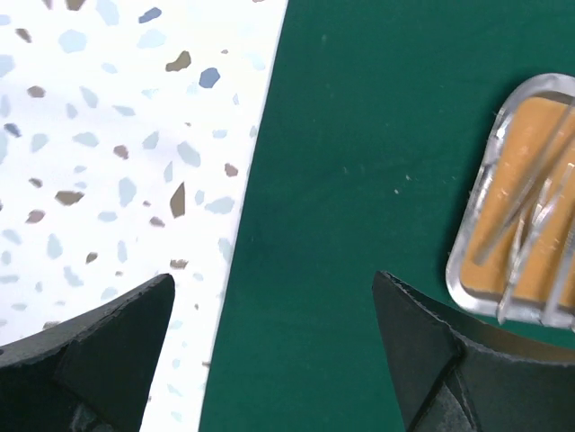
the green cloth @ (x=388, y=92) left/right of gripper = right
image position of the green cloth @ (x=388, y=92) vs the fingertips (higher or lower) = higher
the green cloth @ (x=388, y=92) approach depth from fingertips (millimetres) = 155
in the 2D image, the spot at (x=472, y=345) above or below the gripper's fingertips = below
